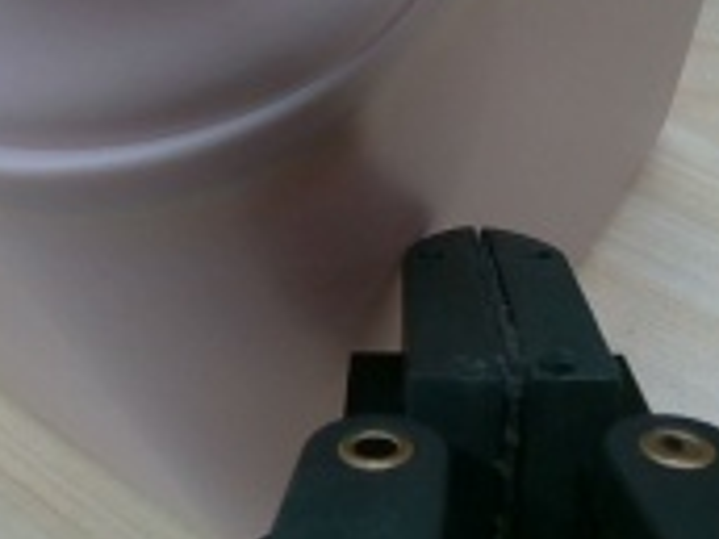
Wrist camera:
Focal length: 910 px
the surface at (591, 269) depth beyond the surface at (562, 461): 0.13 metres
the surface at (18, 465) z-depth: 0.19 metres
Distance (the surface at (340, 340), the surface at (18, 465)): 0.11 metres
